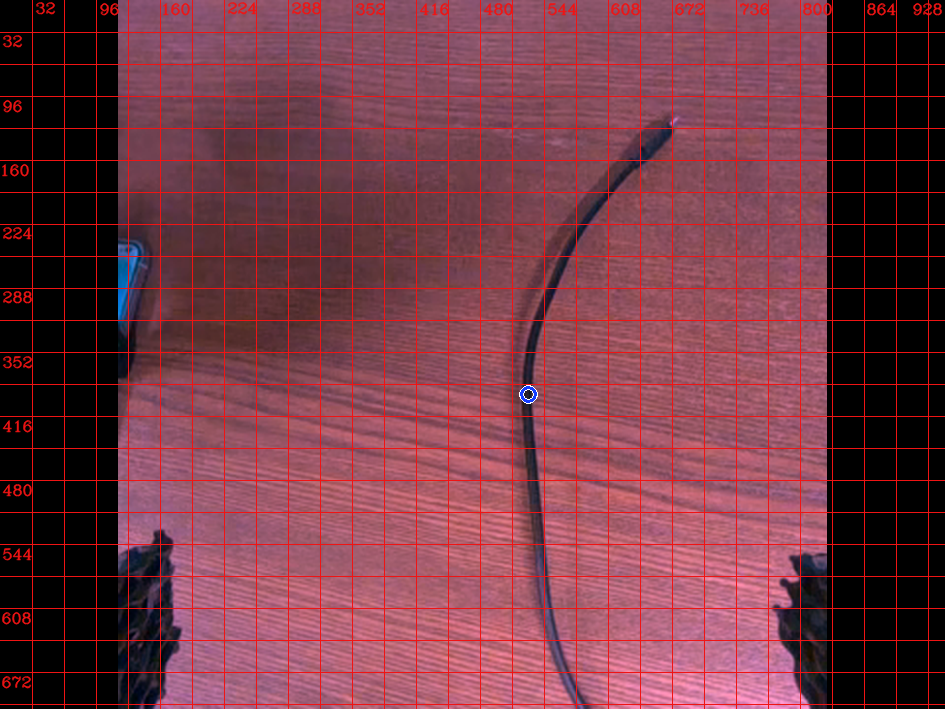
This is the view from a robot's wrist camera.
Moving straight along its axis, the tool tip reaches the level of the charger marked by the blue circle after 18.7 cm.
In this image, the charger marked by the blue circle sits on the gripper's right.
